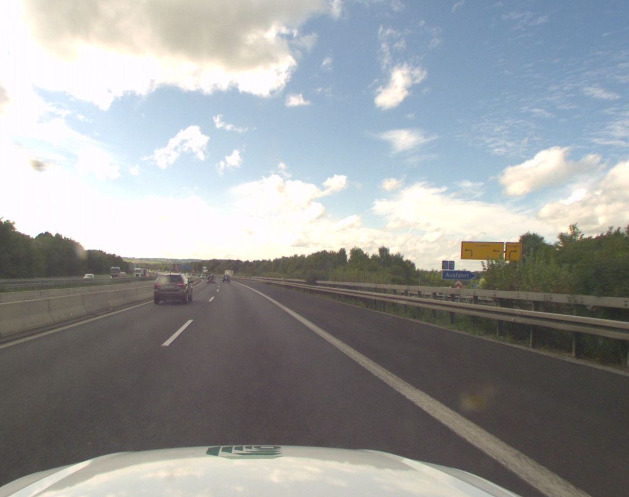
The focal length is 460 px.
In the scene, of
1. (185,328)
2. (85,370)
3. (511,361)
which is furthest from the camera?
(185,328)

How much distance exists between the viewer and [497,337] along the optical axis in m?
12.5

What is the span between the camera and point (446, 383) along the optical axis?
6702mm

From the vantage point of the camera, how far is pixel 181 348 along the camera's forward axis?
9.46 meters

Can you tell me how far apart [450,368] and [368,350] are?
1.90m

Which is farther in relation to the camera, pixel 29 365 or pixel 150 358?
pixel 150 358

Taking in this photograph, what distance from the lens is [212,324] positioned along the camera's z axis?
557 inches

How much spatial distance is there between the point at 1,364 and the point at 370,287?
19975 mm

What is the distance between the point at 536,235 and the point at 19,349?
286ft

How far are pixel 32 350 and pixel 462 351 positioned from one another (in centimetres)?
869

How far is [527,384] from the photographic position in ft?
22.2

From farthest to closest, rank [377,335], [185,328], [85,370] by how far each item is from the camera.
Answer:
[185,328], [377,335], [85,370]

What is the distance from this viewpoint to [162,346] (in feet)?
31.8

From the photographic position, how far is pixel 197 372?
22.8 ft

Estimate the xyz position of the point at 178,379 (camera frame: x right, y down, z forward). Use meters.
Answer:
(-2.07, 1.93, 6.48)

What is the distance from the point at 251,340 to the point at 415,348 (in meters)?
3.59

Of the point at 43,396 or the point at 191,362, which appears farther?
the point at 191,362

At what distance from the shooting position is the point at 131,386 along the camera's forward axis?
234 inches

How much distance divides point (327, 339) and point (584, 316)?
200 inches

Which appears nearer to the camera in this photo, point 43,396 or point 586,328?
point 43,396

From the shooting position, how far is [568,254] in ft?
221

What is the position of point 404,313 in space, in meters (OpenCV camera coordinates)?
(3.29, 2.55, 18.63)

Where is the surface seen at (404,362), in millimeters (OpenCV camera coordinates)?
(1471, 1957, 8186)
